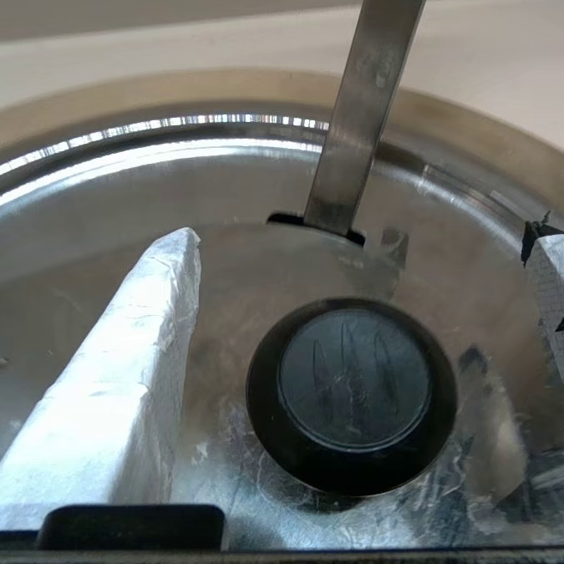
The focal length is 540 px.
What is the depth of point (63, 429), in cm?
7.0
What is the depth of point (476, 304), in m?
0.150
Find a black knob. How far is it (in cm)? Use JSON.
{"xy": [353, 393], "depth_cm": 10.6}
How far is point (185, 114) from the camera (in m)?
0.185
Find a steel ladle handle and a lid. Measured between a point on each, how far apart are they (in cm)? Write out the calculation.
Steel ladle handle: at (370, 87), depth: about 14.2 cm
Lid: at (61, 204), depth: about 16.7 cm
Gap in the image plane: about 9.8 cm
Depth gap = 16.7 - 14.2 = 2.5 cm
Total distance = sqrt(gap in the image plane^2 + depth gap^2) = sqrt(9.8^2 + 2.5^2) = 10.1 cm
